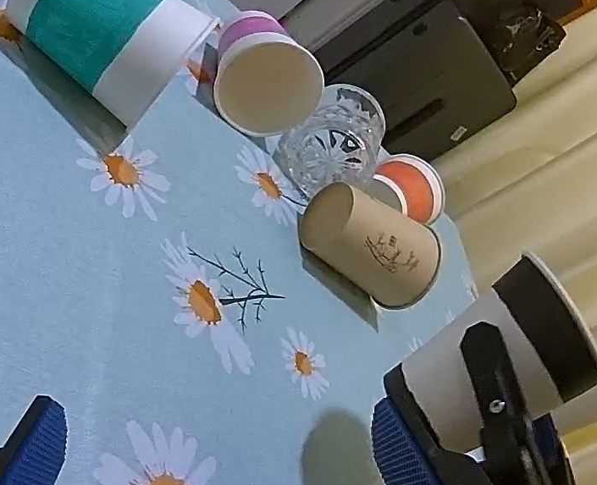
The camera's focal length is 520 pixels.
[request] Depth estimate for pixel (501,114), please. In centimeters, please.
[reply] Roughly 137.3cm from the viewpoint.
